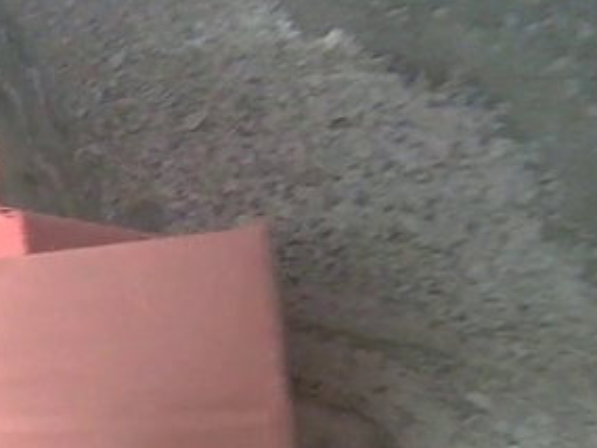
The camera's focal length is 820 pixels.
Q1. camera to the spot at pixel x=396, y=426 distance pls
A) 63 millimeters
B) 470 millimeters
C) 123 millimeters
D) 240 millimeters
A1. C

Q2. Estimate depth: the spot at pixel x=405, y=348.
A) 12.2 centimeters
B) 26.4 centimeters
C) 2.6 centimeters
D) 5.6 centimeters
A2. A

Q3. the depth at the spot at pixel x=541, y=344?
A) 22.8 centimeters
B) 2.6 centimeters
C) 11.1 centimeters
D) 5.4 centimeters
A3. C

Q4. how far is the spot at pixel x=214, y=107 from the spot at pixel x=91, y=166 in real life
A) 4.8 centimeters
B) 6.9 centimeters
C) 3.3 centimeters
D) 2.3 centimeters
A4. C

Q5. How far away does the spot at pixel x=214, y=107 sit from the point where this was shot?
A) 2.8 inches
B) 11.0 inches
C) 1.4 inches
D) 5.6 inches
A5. D

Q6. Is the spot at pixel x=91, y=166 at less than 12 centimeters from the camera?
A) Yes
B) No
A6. B

